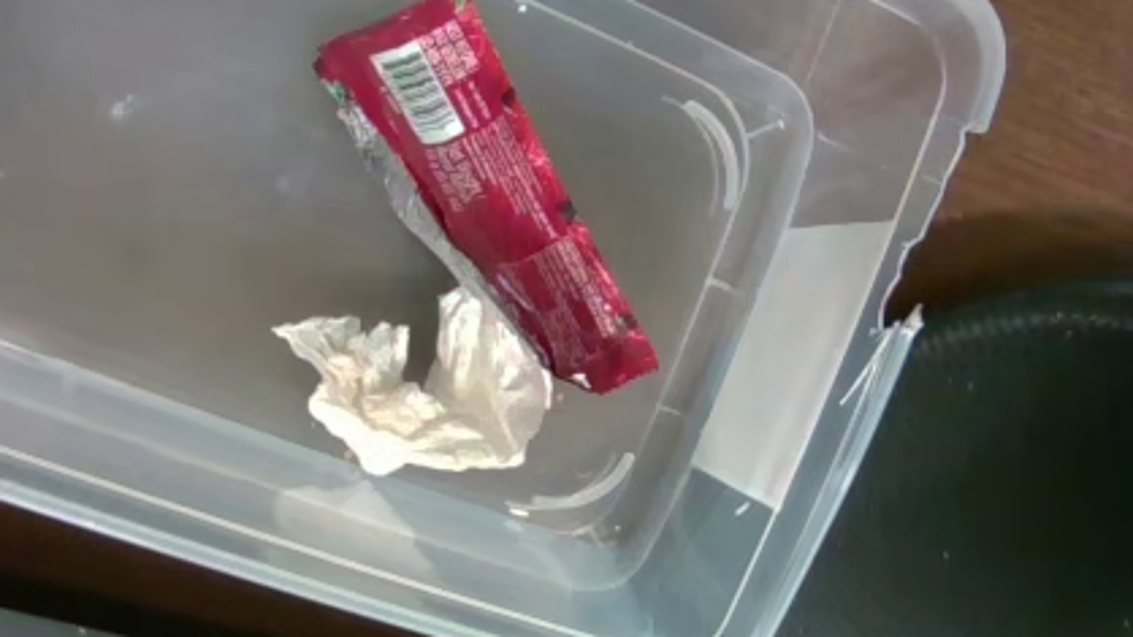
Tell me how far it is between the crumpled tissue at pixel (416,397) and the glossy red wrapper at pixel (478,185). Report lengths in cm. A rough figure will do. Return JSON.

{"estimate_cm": 7}

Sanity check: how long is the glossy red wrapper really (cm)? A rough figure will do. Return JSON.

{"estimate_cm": 13}

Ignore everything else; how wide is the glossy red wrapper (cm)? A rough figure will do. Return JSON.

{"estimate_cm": 5}

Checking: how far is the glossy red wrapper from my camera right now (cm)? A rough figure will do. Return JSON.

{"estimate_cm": 27}

